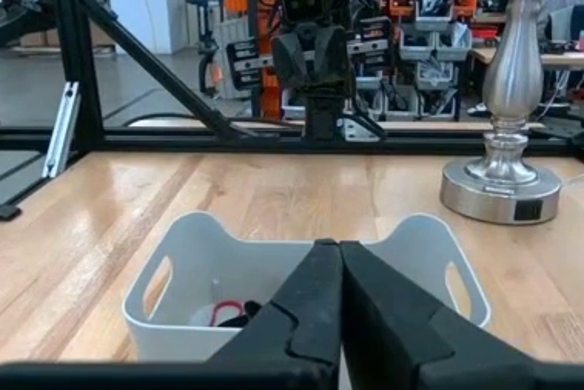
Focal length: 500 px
Q: What distance lies between the white bin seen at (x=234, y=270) and the tips of the gripper? I need it in inches.
A: That's about 10.4 inches.
